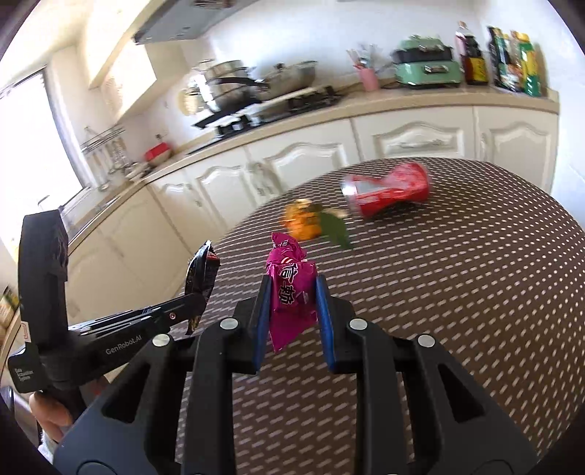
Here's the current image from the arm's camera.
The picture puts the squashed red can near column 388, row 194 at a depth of 0.230m.
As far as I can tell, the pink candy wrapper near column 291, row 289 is 0.109m from the camera.
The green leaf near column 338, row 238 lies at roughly 0.261m from the camera.
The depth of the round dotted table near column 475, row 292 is 0.143m.
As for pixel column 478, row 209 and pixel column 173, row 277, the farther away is pixel column 173, row 277.
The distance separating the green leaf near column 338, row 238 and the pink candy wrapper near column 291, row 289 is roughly 0.162m.
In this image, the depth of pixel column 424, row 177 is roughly 0.230m.
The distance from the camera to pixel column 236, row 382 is 0.156m.
